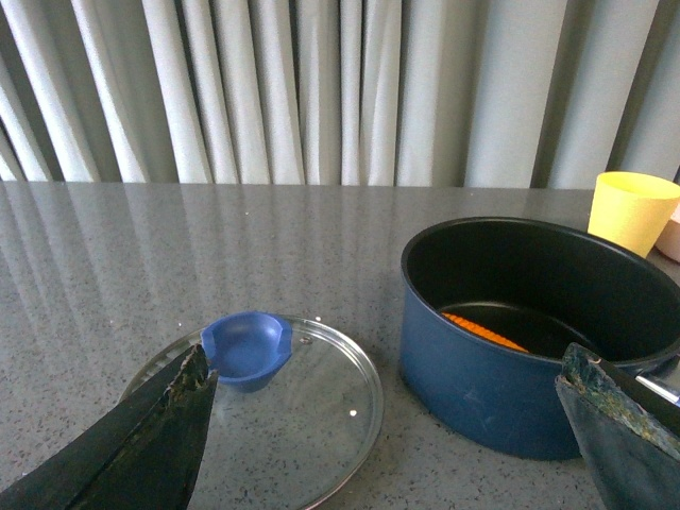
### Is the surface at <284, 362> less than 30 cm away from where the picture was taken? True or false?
true

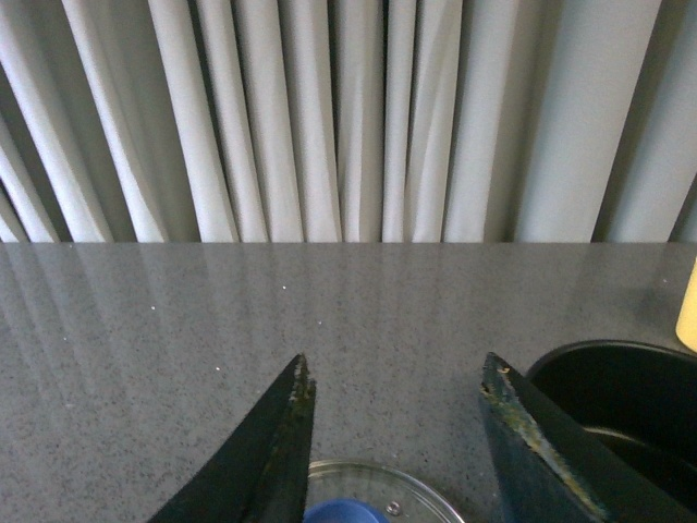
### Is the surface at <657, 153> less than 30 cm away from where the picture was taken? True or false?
false

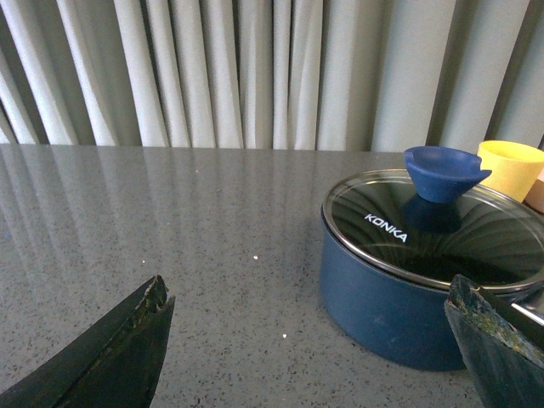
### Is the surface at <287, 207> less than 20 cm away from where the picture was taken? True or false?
false

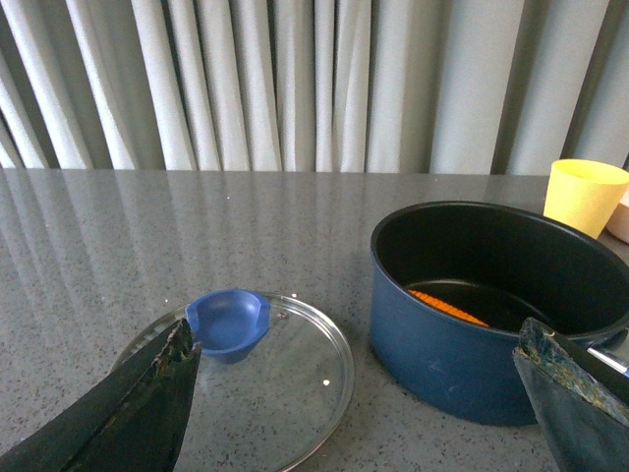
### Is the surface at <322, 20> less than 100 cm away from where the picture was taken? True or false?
true

